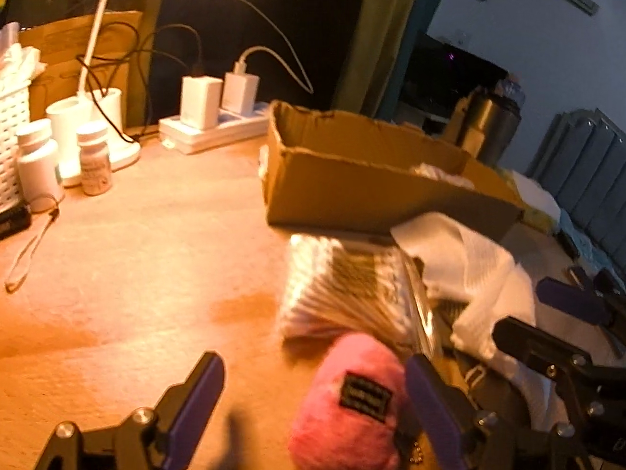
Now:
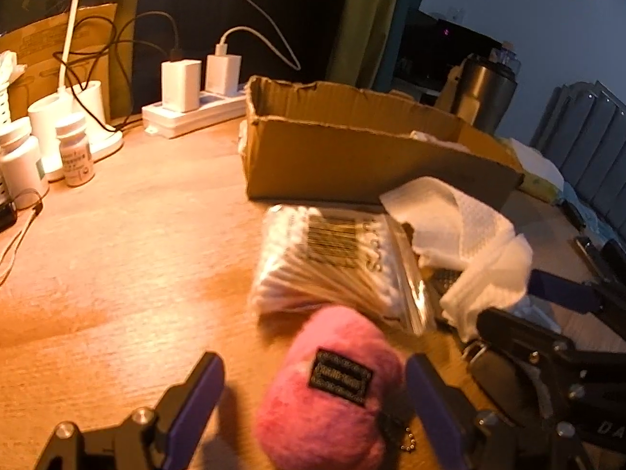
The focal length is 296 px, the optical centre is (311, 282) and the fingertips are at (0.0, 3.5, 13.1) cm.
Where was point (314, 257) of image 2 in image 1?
[338, 287]
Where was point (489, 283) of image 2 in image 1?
[491, 314]
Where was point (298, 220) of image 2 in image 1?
[322, 251]
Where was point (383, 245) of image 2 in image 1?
[398, 278]
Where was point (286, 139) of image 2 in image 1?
[311, 172]
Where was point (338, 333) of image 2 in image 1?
[363, 358]
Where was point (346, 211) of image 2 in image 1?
[364, 244]
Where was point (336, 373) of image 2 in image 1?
[362, 393]
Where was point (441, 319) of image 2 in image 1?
[449, 345]
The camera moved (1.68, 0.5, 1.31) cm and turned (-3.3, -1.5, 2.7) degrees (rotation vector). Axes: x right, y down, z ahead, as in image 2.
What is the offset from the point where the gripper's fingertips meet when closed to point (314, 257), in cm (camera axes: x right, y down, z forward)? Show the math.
Same point in image 1: (338, 287)
Lens distortion: small
Without the rotation = (338, 287) rotated by (3.3, 1.5, -2.7) degrees = (346, 268)
Disparity in x = 346 - 314 = 32 px
Pixels from centre = 346 - 311 = 35 px
Depth = (focal length * move right - pixels from centre * move ahead) / disparity = (296 * 1.68 - 35 * 1.31) / 32 = (497.28 - 45.85) / 32 = 451.43 / 32 = 14.1 cm
Right of the camera = (x - centre x) * depth / focal length = (314 - 311) * 14.1 / 296 = 0.1 cm
Down from the camera = (y - centre y) * depth / focal length = (257 - 282) * 14.1 / 296 = -1.2 cm
From the fingertips = (right, down, depth) - fingertips = (0.1, -1.2, 14.1) - (0.0, 3.5, 13.1) = (0.1, -4.7, 1.0) cm
Between the fingers? no
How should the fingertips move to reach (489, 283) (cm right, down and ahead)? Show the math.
Same point in image 1: (491, 314)
Lens distortion: too large to triangulate
Depth: about 13.1 cm
Right of the camera: about 9.0 cm
Down from the camera: about 0.1 cm
From the fingertips = (right, down, depth) - fingertips = (9.0, 0.1, 13.1) - (0.0, 3.5, 13.1) = (9.0, -3.4, 0.0) cm
Between the fingers? no
